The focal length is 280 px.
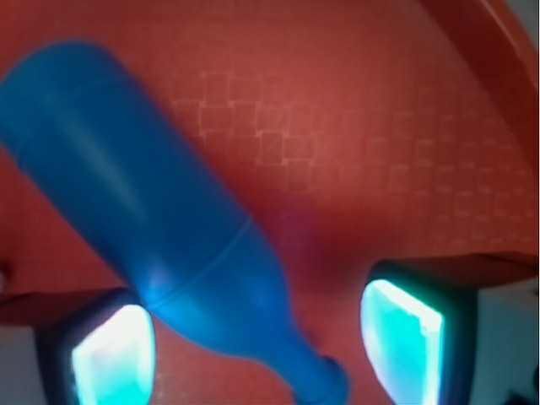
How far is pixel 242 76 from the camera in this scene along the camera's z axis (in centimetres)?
8.6

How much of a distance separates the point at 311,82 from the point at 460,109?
0.179 feet

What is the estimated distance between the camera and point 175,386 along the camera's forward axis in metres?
0.101

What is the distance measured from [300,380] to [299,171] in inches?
2.40

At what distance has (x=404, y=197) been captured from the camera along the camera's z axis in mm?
96

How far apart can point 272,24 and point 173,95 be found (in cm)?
3.8

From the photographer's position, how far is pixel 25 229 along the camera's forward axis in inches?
3.46

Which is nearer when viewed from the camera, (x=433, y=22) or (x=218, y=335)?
(x=218, y=335)

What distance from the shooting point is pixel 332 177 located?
9.3 cm

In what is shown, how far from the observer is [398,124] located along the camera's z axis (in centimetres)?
9.2

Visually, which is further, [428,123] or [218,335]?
[428,123]

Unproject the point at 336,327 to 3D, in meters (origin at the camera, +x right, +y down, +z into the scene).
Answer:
(0.030, 0.045, 0.102)

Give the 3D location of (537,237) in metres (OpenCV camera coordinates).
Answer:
(0.117, 0.013, 0.103)

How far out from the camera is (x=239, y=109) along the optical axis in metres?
0.087

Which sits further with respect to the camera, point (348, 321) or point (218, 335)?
point (348, 321)

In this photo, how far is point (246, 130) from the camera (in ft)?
0.289

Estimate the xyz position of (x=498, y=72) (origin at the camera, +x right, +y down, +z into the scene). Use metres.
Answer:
(0.087, -0.048, 0.090)

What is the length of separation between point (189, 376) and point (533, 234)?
0.149 m

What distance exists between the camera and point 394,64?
8.9 centimetres

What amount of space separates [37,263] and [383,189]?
121 mm
